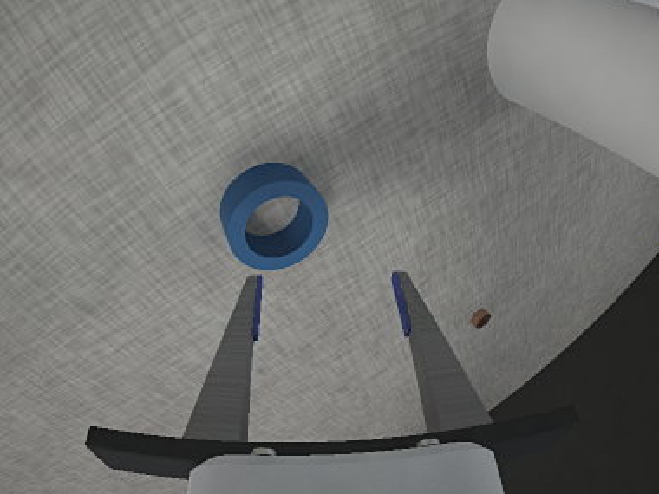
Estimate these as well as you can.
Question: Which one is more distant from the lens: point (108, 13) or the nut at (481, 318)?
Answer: The nut at (481, 318).

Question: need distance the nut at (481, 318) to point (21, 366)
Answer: 0.341 m.

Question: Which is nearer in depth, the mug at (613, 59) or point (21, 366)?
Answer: The mug at (613, 59).

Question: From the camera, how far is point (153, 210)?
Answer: 0.171 m.

